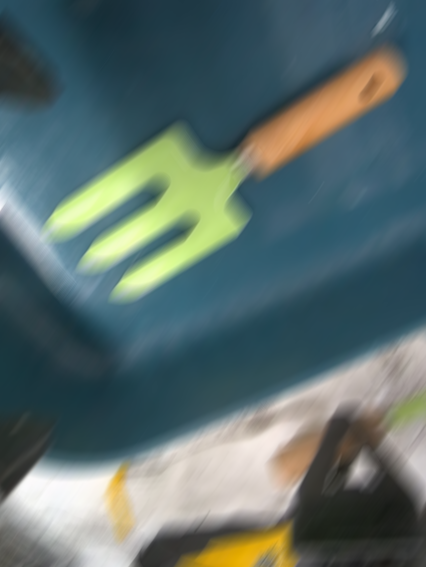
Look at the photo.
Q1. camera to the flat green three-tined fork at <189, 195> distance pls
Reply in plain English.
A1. That's 21 centimeters.

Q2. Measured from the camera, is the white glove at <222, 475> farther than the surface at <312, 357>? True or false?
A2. True

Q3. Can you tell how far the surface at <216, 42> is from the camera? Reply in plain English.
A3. Close to 17 centimeters.

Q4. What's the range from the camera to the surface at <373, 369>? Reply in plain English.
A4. Estimated at 31 centimeters.

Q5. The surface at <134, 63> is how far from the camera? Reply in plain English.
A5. Somewhere near 17 centimeters.

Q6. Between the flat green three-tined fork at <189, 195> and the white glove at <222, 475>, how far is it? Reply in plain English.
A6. Looks like 27 centimeters.

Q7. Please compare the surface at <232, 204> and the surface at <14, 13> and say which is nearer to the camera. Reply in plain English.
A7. The closer one is the surface at <14, 13>.

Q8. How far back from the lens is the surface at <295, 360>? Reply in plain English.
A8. The camera is 21 centimeters from the surface at <295, 360>.

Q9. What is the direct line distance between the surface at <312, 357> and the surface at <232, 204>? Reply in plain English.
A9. ~10 centimeters

